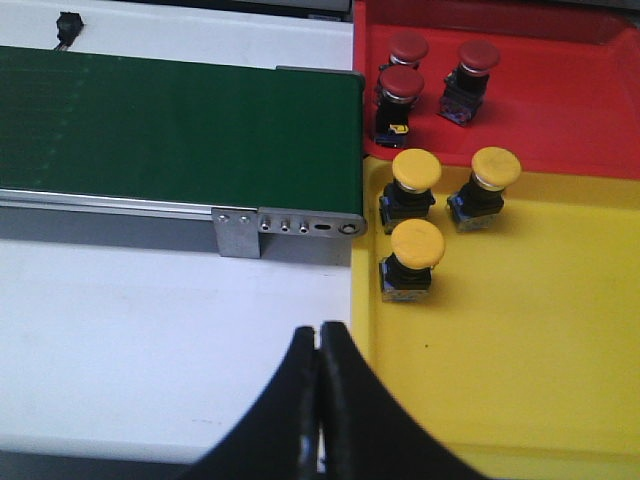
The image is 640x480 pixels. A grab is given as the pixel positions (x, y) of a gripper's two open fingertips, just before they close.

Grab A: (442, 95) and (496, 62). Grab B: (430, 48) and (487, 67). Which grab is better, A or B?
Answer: A

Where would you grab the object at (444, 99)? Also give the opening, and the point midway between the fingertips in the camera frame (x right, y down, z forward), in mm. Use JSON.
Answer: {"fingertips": [[440, 69], [500, 87]], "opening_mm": 59, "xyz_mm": [147, -144, 475]}

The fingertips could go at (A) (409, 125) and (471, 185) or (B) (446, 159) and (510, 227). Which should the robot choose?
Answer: B

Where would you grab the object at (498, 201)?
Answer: [[450, 172], [518, 204]]

